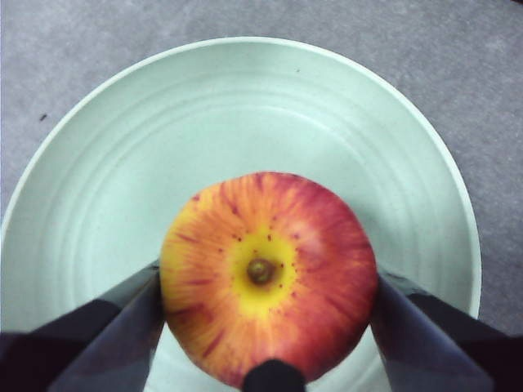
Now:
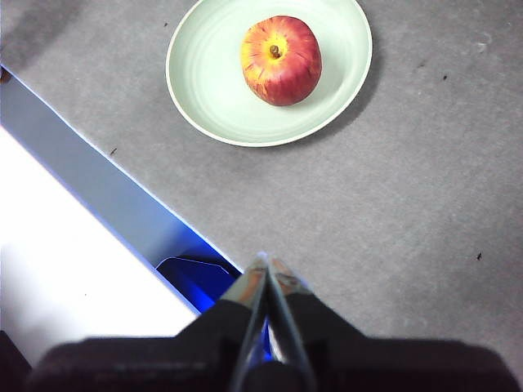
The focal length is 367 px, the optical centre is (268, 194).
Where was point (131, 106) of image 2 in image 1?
out of view
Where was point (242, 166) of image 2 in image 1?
out of view
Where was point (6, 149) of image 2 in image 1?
out of view
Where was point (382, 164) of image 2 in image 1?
out of view
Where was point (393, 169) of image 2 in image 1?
out of view
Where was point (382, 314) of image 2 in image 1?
out of view
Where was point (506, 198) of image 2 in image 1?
out of view
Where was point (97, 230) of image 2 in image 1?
out of view
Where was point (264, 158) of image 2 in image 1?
out of view
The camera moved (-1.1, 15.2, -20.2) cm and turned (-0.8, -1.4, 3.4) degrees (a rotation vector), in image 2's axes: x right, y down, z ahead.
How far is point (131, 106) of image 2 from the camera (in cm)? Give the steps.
Same point in image 1: out of view, so can't triangulate
Depth ≈ 39.0 cm
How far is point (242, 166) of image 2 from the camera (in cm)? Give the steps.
Same point in image 1: out of view, so can't triangulate
Depth ≈ 35.0 cm
